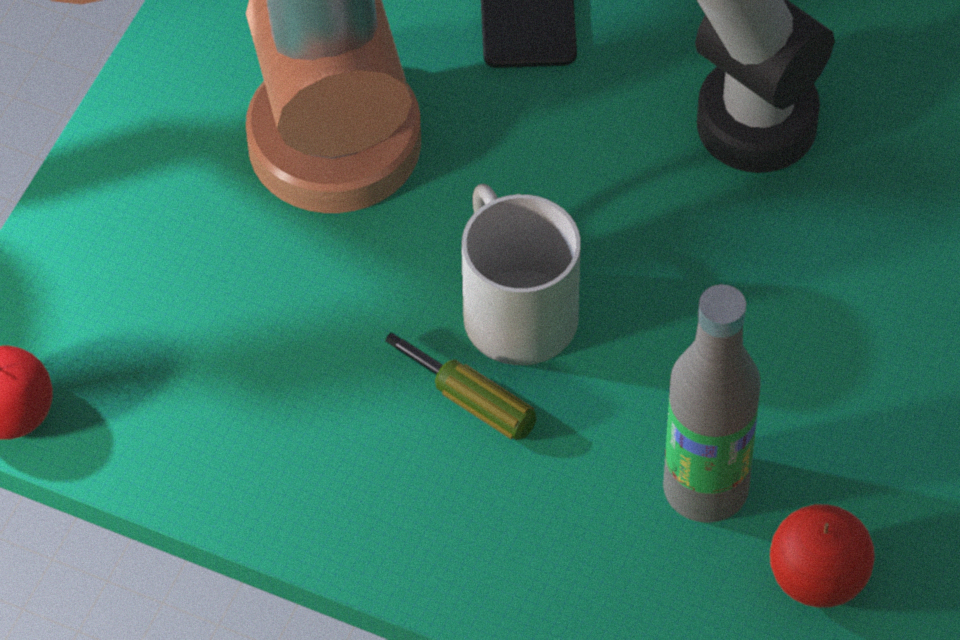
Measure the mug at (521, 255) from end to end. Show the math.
Physical size ~ 12.3 cm
Endpoints: (521, 195), (521, 364)
Apparent size = 364 - 195 = 169 px
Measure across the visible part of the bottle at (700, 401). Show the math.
Physical size ~ 5.9 cm
Endpoints: (669, 398), (757, 408)
Apparent size = sqrt((757 - 669)**2 + (408 - 398)**2) = 89 px
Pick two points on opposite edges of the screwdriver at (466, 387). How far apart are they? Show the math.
Physical size ~ 12.9 cm
Endpoints: (387, 335), (531, 429)
Apparent size = sqrt((531 - 387)**2 + (429 - 335)**2) = 172 px
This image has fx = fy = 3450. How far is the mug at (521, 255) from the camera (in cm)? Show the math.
Depth = focal length * physical size / apparent size = 3450 * 12.3 / 169 = 251.1 cm
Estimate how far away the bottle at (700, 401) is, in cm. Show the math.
Depth = focal length * physical size / apparent size = 3450 * 5.9 / 89 = 228.7 cm
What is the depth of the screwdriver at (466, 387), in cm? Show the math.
Depth = focal length * physical size / apparent size = 3450 * 12.9 / 172 = 258.8 cm
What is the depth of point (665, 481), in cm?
240.5
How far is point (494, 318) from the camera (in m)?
2.434
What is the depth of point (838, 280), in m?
2.514
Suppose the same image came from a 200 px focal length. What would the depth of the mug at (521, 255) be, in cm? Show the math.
Depth = focal length * physical size / apparent size = 200 * 12.3 / 169 = 14.6 cm
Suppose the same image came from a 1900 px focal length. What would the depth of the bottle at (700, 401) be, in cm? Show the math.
Depth = focal length * physical size / apparent size = 1900 * 5.9 / 89 = 126.0 cm
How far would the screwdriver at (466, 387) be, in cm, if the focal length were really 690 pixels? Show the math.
Depth = focal length * physical size / apparent size = 690 * 12.9 / 172 = 51.8 cm
